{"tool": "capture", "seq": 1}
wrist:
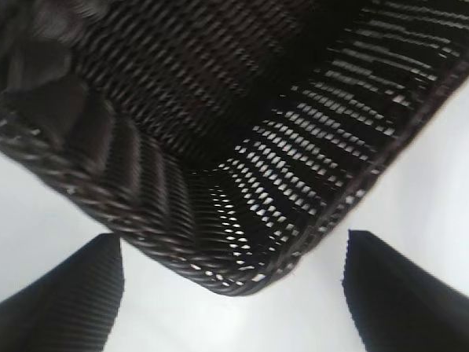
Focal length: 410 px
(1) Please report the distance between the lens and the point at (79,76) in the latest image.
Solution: 249 millimetres
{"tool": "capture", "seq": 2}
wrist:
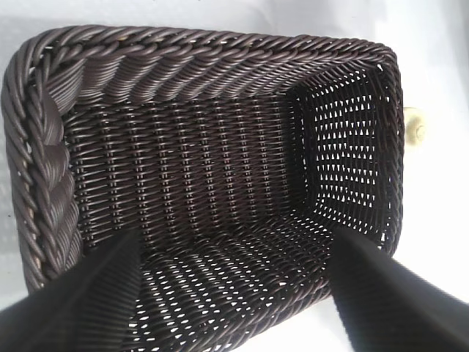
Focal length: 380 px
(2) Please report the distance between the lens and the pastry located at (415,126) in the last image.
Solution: 461 millimetres
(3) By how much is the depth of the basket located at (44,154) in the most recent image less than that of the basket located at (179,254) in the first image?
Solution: 42 millimetres
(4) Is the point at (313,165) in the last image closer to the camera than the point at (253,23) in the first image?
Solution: no
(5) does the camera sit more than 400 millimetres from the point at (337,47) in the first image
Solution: no
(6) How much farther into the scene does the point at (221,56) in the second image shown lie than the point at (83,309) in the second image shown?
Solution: 130 millimetres
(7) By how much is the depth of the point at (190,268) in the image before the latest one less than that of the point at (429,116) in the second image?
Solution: 295 millimetres
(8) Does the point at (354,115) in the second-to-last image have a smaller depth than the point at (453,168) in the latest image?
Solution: yes
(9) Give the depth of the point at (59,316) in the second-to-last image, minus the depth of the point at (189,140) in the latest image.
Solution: -219 millimetres
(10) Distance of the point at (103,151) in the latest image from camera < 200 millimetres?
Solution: no
